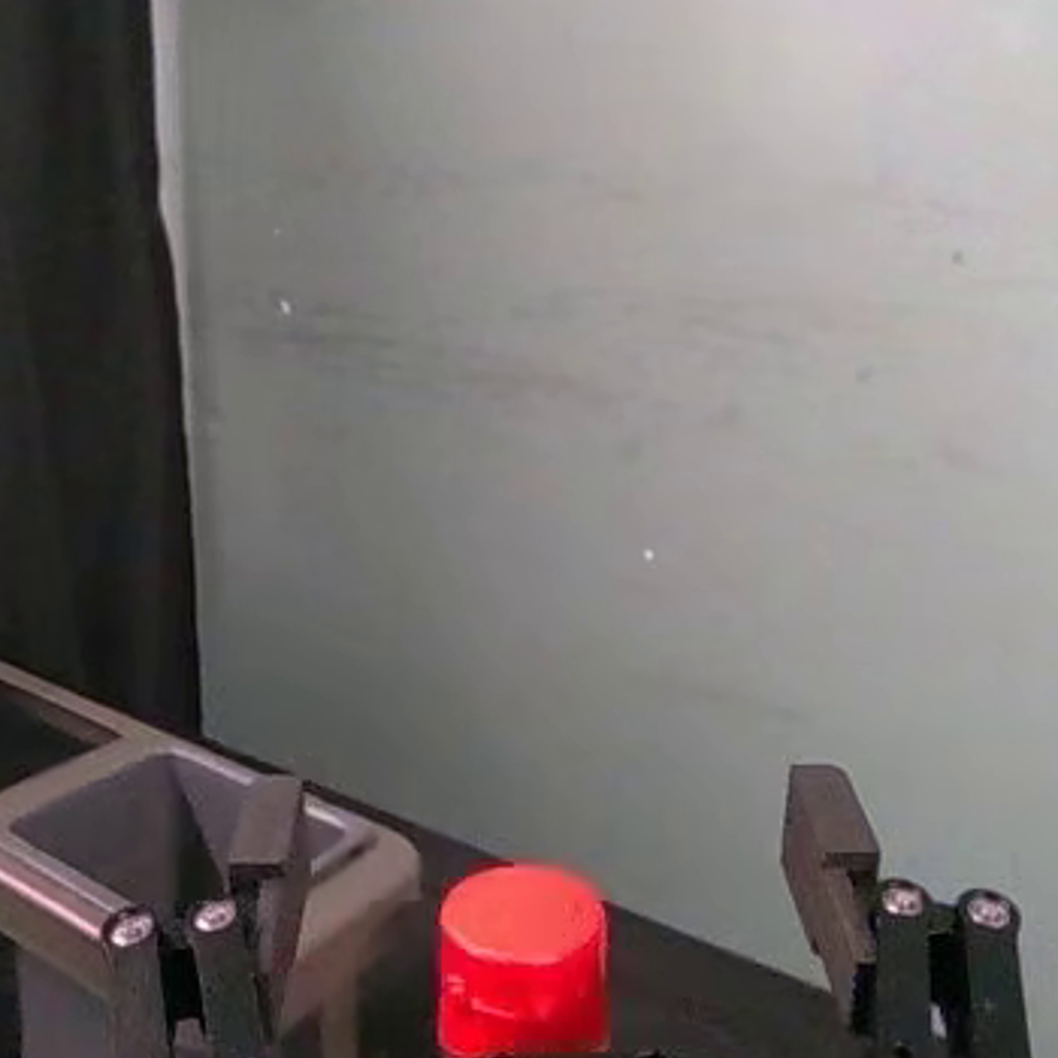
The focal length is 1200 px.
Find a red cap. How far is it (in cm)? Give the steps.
Position in the image: (521, 929)
Edges: (439, 961), (606, 961)
Apparent size = 606 - 439 = 167 px
True size ≈ 2.8 cm
Depth = focal length × true size / apparent size = 1200 × 2.8 / 167 = 20.1 cm
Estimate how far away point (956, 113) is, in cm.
63.1
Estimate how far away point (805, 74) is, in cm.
67.4
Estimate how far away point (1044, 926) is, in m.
0.670
